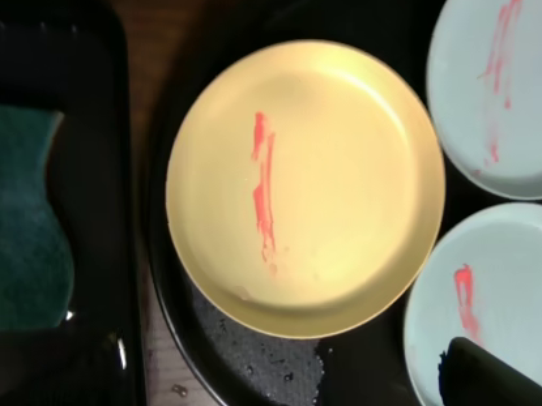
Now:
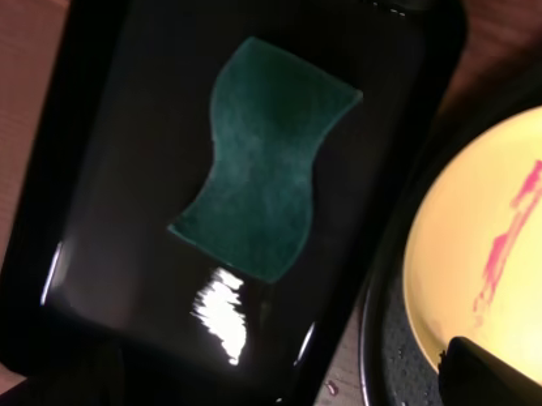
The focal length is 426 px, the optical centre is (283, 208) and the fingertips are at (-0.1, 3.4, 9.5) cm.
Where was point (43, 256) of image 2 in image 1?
out of view
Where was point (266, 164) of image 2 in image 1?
out of view
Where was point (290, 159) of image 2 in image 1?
[15, 202]
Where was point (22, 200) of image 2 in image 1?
out of view
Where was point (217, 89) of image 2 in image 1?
out of view
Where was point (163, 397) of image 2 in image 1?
out of view
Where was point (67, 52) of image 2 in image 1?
out of view
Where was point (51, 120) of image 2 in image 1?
out of view
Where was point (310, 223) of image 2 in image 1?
[70, 253]
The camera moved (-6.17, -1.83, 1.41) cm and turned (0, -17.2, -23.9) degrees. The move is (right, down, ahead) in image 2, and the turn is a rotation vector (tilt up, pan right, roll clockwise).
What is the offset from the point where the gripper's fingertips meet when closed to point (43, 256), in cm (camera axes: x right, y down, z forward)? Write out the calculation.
Match in image 1: out of view, so can't triangulate
Estimated depth ≈ 26.1 cm
Right of the camera = (x - centre x) × depth / focal length = (43 - 283) × 26.1 / 426 = -14.7 cm
Down from the camera = (y - centre y) × depth / focal length = (256 - 208) × 26.1 / 426 = 2.9 cm
Offset = (right, down, depth) - fingertips = (-14.7, 2.9, 26.1) - (-0.1, 3.4, 9.5) = (-14.6, -0.5, 16.6) cm
Between the fingers? no
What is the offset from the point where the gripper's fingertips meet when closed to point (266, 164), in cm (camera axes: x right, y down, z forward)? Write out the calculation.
Match in image 1: out of view, so can't triangulate
Estimated depth ≈ 24.1 cm
Right of the camera = (x - centre x) × depth / focal length = (266 - 283) × 24.1 / 426 = -1.0 cm
Down from the camera = (y - centre y) × depth / focal length = (164 - 208) × 24.1 / 426 = -2.5 cm
Offset = (right, down, depth) - fingertips = (-1.0, -2.5, 24.1) - (-0.1, 3.4, 9.5) = (-0.9, -5.9, 14.6) cm
Between the fingers? no
